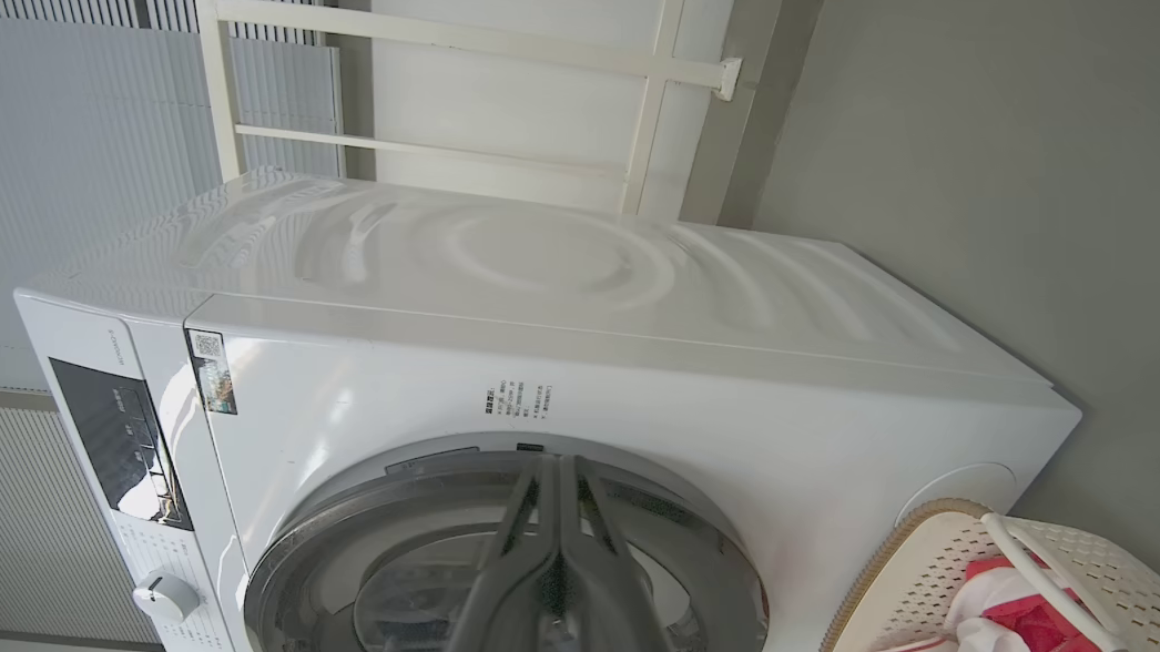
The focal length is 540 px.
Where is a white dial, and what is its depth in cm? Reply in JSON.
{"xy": [165, 598], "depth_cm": 53.4}
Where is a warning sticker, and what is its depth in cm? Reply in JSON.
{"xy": [520, 398], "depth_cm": 41.1}
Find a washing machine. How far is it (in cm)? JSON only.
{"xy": [333, 346], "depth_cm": 39.0}
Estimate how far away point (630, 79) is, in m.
1.13
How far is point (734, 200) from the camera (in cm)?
105.4
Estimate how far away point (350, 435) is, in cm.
43.0
